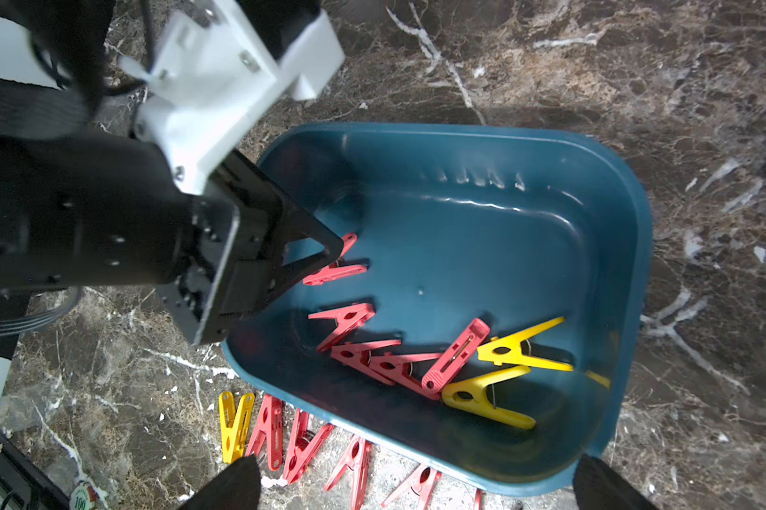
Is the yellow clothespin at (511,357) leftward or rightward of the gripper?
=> right
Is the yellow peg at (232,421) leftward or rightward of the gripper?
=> left
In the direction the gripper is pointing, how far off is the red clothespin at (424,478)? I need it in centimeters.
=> about 7.7 centimeters
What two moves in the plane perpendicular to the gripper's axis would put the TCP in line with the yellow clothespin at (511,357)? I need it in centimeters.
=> 6.0 centimeters to the right; 3.7 centimeters down
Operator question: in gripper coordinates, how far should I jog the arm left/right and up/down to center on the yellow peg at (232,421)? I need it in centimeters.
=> 16.3 centimeters to the left; 13.6 centimeters down
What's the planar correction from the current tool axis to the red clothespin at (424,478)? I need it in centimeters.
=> 0.5 centimeters to the right; 11.5 centimeters down
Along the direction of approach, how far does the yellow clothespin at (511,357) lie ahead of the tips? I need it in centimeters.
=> about 9.9 centimeters
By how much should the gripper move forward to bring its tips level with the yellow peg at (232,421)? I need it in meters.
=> about 0.139 meters
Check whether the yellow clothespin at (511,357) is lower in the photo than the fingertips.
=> no
